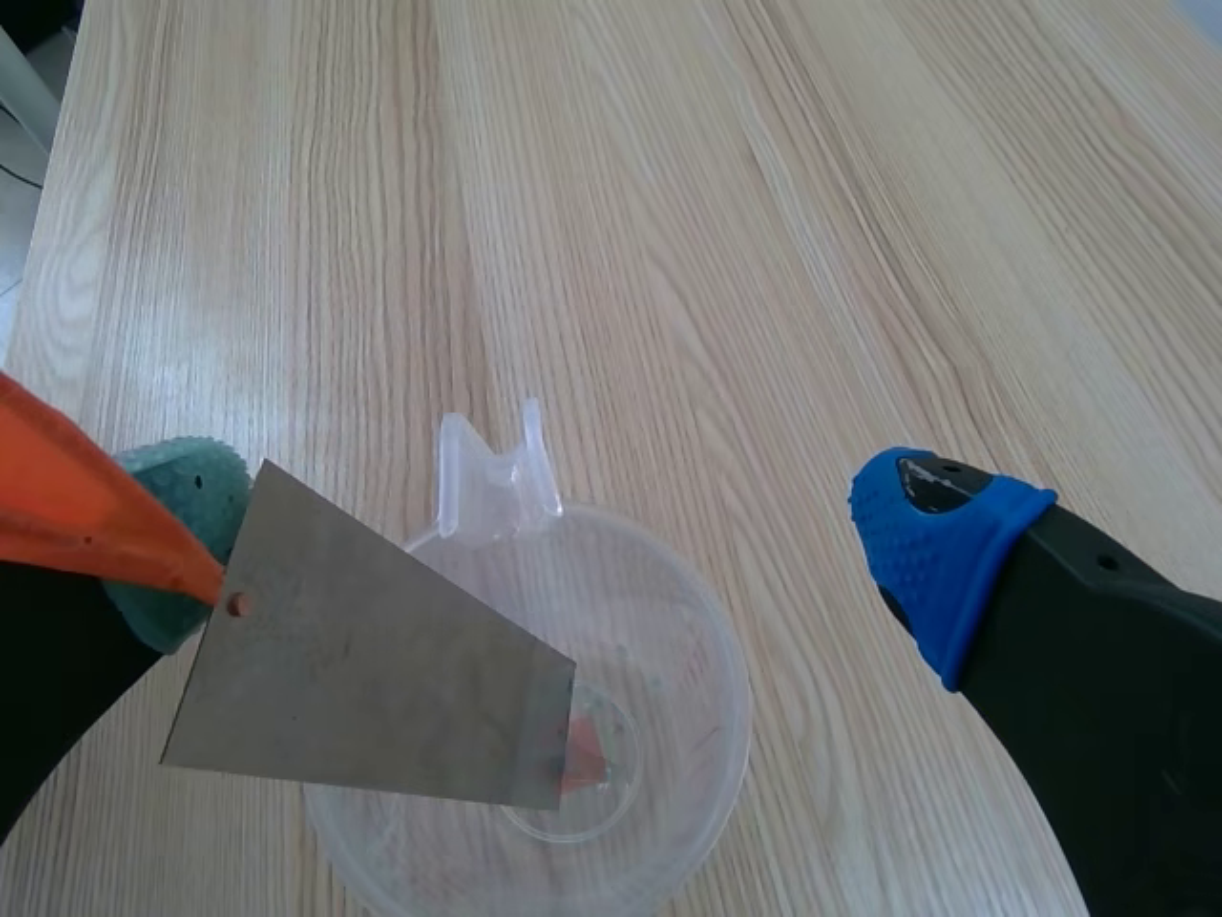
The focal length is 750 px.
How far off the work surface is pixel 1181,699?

Approx. 18.4 cm

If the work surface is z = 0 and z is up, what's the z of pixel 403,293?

Approx. 0.0 cm

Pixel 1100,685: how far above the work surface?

Approx. 17.6 cm

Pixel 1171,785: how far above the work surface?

Approx. 18.0 cm

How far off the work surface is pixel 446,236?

Approx. 0.0 cm

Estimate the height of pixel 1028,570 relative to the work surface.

Approx. 17.2 cm

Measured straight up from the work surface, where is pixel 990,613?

Approx. 16.2 cm

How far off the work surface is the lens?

Approx. 25.0 cm

